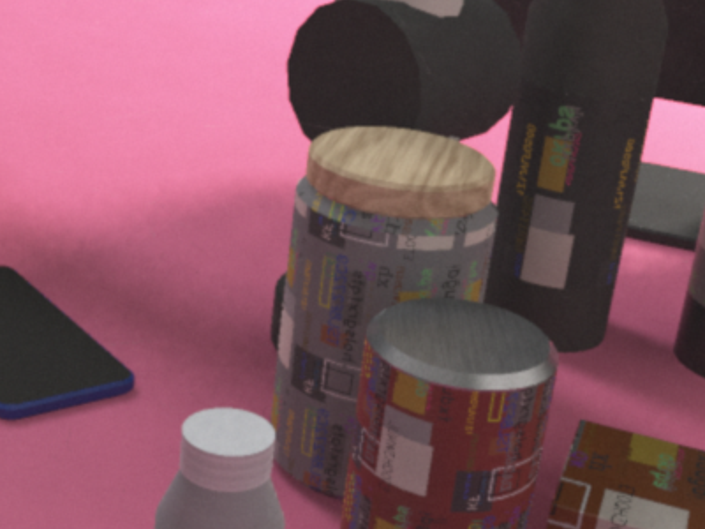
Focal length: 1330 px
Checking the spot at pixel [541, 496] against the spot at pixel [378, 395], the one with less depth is the spot at pixel [378, 395].
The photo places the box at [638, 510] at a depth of 57 cm.
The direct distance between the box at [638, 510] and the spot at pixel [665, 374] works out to 20 cm.
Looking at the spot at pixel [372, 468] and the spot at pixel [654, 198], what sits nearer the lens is the spot at pixel [372, 468].
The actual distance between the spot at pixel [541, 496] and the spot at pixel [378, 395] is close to 16 cm.
